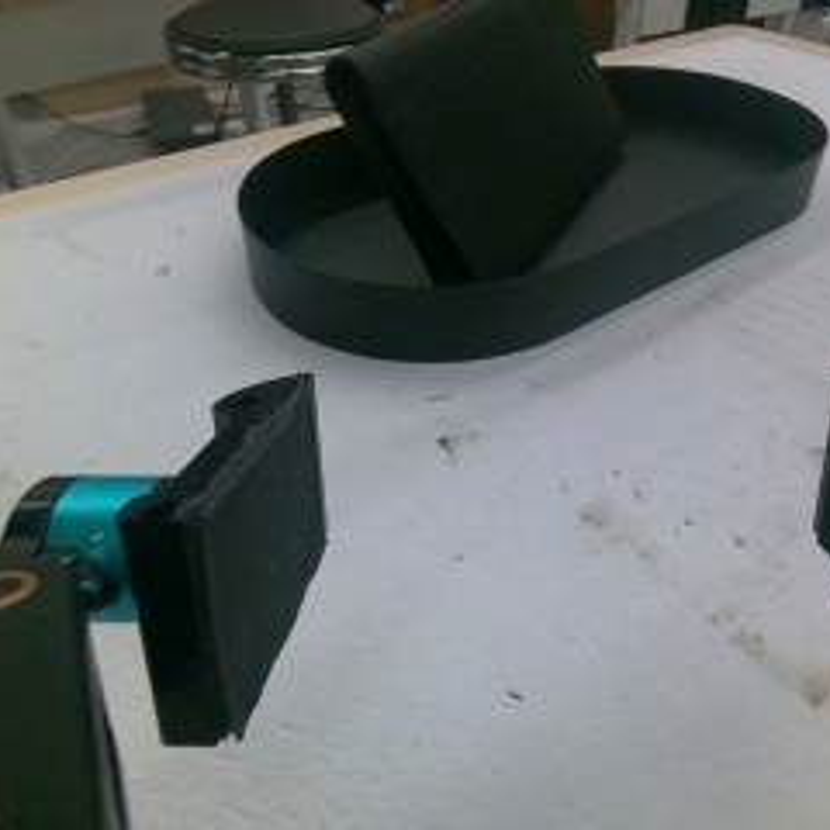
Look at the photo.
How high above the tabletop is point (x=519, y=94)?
5.4 cm
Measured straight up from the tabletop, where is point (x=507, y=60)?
6.6 cm
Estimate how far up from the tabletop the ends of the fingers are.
7.5 cm
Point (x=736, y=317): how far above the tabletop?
0.0 cm
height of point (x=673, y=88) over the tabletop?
2.3 cm
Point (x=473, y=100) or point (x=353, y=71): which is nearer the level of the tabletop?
point (x=473, y=100)
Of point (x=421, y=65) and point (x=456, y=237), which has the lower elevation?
point (x=456, y=237)
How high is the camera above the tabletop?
15.4 cm
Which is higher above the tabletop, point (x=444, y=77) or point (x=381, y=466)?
point (x=444, y=77)
